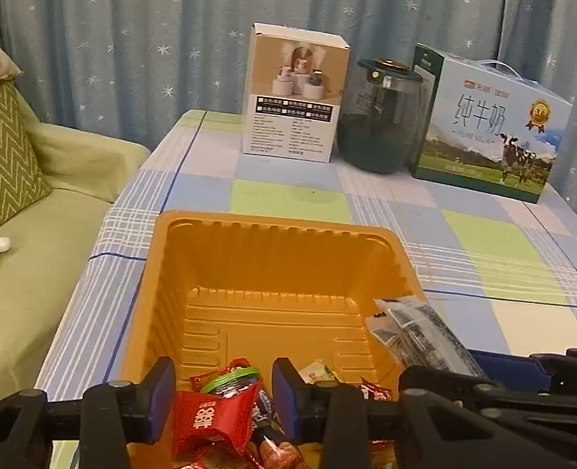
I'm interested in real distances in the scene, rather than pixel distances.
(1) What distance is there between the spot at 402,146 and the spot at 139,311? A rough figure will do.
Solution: Roughly 0.49 meters.
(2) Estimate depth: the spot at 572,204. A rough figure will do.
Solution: Roughly 0.82 meters.
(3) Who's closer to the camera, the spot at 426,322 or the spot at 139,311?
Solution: The spot at 426,322.
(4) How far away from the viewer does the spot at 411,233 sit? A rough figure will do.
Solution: Roughly 0.50 meters.
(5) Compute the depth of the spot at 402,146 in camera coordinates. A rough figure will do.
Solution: Roughly 0.60 meters.
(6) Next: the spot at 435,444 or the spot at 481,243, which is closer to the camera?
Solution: The spot at 435,444.
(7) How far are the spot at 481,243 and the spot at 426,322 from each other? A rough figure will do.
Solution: Roughly 0.38 meters.
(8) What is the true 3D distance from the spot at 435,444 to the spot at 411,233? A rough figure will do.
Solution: Roughly 0.45 meters.
